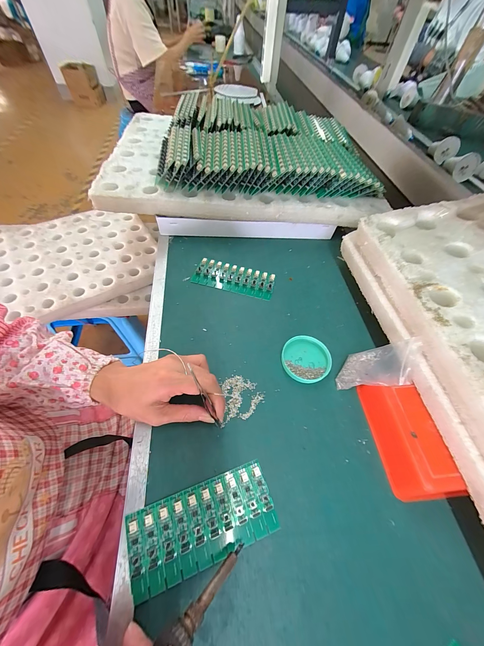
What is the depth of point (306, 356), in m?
0.32
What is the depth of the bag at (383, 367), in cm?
28.6
